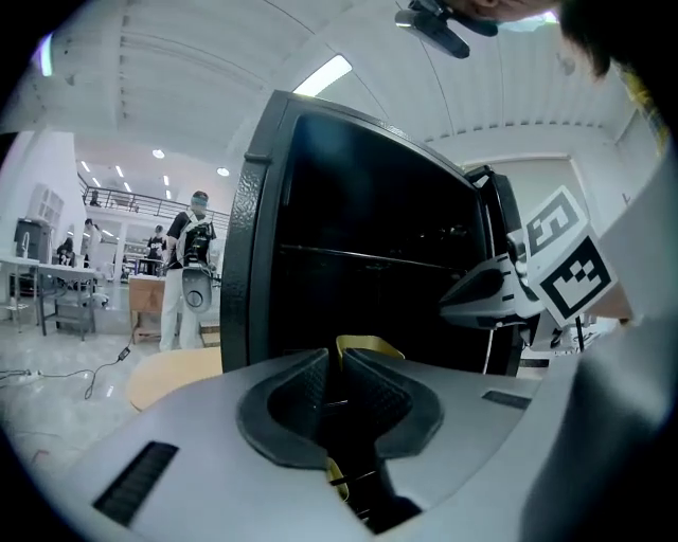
The distance from the camera to the spot at column 482, row 259 exceeds that to the mini fridge at pixel column 245, row 287 by 108 mm.
The spot at column 317, row 133 lies at a distance from the mini fridge at pixel column 245, row 287 of about 151 mm.
The extra depth of the spot at column 433, row 154 over the spot at column 305, row 130 is 36 mm.
From the viewpoint of this photo, the spot at column 317, row 133 is 125 mm away.
The estimated depth of the spot at column 260, row 177 from the camera is 95 mm.
Between the spot at column 470, row 179 and the spot at column 459, row 308, the more distant from the lens is the spot at column 470, row 179.
